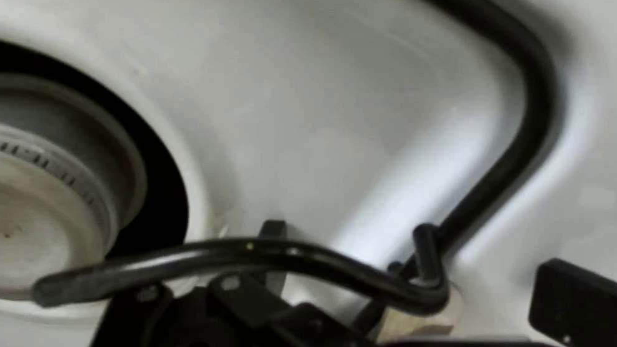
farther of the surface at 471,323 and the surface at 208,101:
surface at 471,323
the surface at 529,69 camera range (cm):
10.7
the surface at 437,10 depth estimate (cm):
10.4
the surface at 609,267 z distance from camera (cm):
13.6
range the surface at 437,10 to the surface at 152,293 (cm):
9.1
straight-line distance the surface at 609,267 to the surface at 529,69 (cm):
7.2
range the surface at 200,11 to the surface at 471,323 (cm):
12.7
